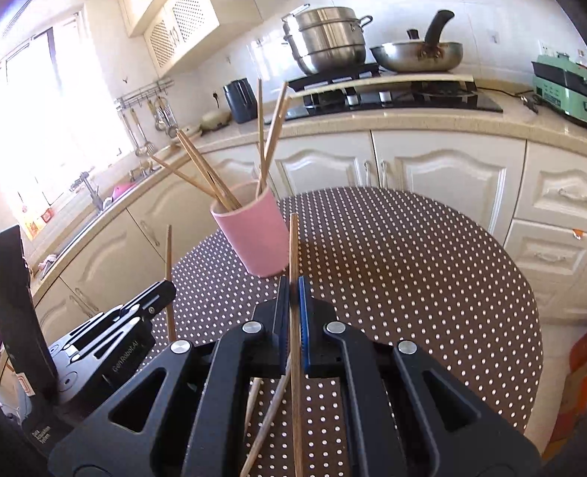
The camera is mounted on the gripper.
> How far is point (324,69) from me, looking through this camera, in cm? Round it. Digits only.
62
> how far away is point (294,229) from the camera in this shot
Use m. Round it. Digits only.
0.16
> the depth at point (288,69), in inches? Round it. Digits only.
41
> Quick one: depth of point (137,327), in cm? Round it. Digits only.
11
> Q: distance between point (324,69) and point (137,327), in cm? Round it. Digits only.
83
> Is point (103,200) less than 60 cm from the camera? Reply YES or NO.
NO.
